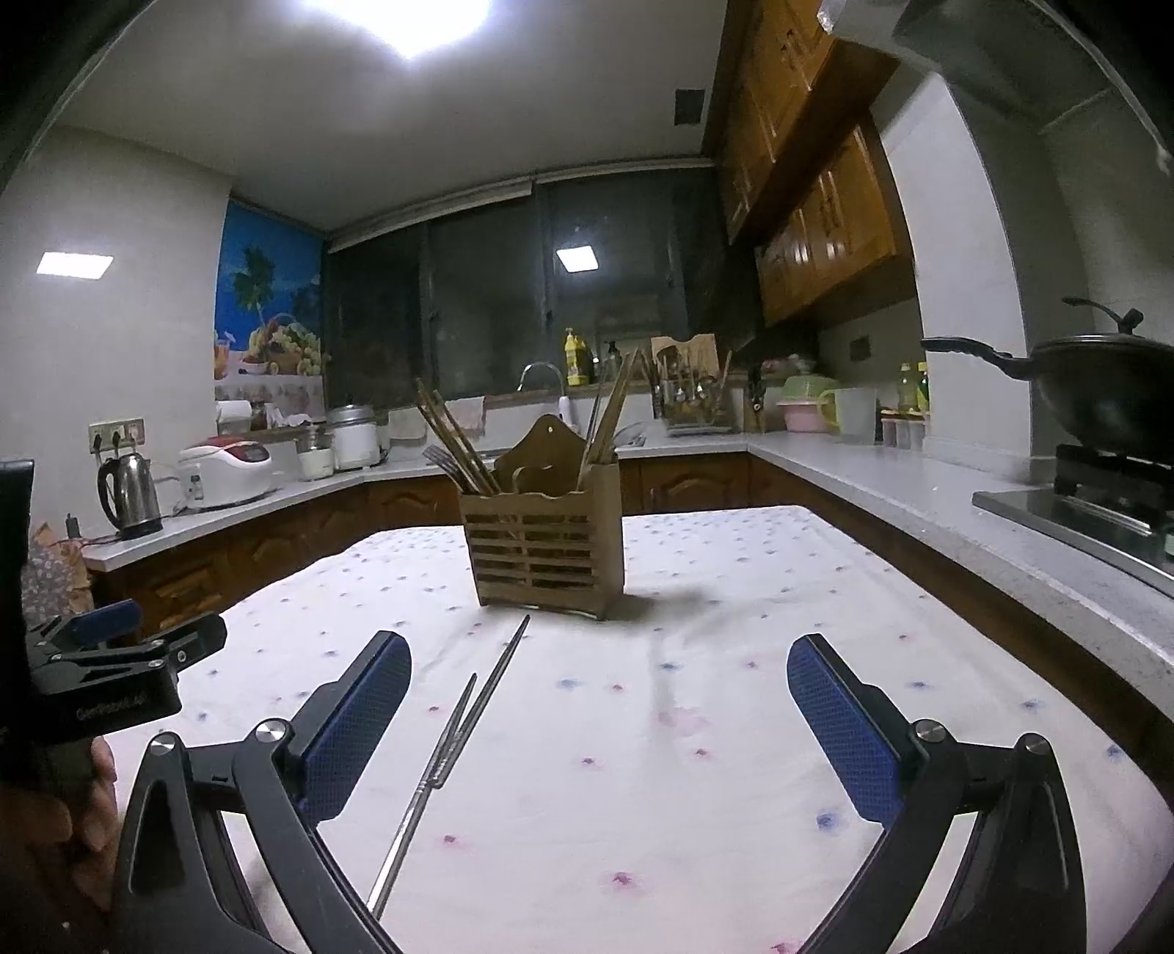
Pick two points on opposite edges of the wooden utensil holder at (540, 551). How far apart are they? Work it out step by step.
Real size ~ 15.3 cm
Edges: (472, 565), (622, 537)
Size in the image = sqrt((622 - 472)**2 + (565 - 537)**2) = 153 px
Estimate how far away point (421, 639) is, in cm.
37.3
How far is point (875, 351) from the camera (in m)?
1.351
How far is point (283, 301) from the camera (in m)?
1.787
